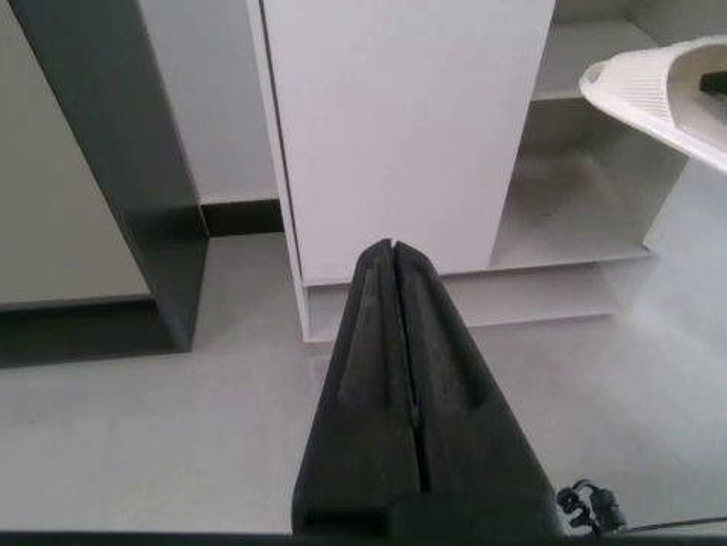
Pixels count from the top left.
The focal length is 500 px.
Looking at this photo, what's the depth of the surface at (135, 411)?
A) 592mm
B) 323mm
A
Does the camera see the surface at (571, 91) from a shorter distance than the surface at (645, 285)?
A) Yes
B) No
A
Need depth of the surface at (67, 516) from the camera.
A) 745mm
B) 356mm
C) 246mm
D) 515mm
D
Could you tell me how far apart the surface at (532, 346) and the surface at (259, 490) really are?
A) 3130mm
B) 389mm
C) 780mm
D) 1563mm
B
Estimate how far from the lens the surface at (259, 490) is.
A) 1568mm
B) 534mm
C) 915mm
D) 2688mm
B
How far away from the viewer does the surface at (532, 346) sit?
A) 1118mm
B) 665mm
B
